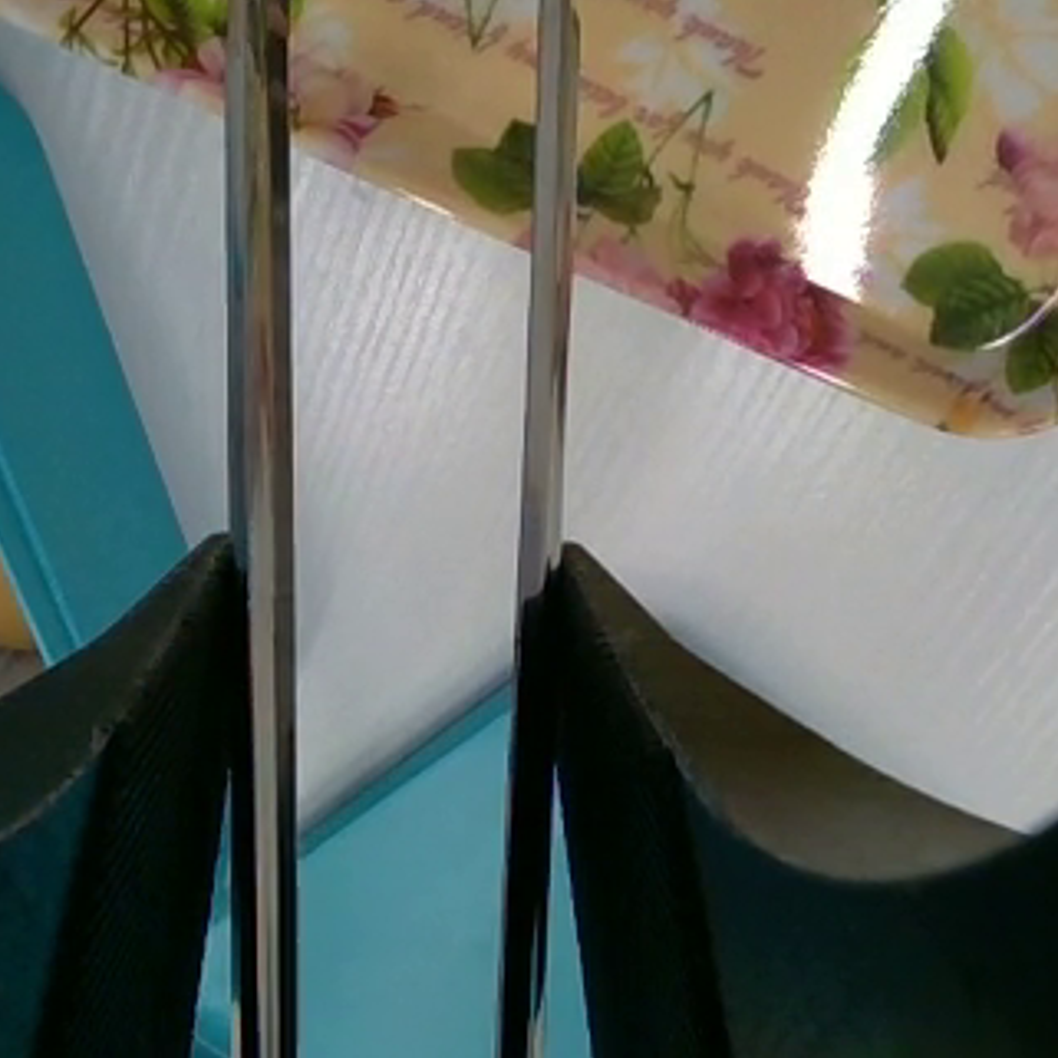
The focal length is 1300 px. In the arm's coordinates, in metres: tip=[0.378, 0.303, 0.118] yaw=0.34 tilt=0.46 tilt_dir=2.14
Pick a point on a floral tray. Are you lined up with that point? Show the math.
Floral tray: at (957, 64)
Spot straight below the gripper: (463, 291)
Gap right in the image ≈ 0.079 m
Gap up in the image ≈ 0.044 m
Image right, in the arm's axes = (cos(yaw), sin(yaw)) = (cos(0.34), sin(0.34)) = (0.943, 0.333)
Image up, in the arm's axes = (-sin(yaw), cos(yaw)) = (-0.333, 0.943)
Move = gap right * image right + gap up * image up = 0.079 * (0.943, 0.333) + 0.044 * (-0.333, 0.943) = (0.060, 0.068) m
New position = tip + move = (0.378, 0.303) + (0.060, 0.068) = (0.438, 0.371) m
Distance to move = sqrt(0.060^2 + 0.068^2) = 0.091 m
Lined up (within 0.02 m)? 0.091 >= 0.02, so no
